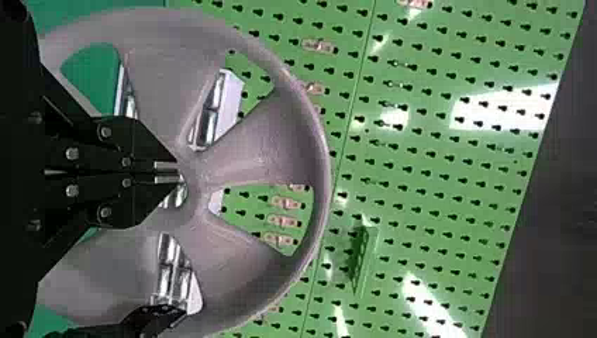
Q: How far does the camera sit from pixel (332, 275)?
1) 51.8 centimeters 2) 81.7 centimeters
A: 2)
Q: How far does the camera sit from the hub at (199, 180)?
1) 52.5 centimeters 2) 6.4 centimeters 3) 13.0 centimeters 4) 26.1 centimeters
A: 4)
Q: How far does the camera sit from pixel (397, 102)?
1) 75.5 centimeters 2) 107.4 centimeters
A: 1)
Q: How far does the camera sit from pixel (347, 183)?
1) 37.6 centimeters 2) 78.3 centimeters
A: 2)
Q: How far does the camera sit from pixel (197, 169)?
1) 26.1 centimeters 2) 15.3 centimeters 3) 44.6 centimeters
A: 1)
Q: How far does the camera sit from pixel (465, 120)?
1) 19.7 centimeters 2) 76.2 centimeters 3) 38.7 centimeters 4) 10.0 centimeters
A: 2)
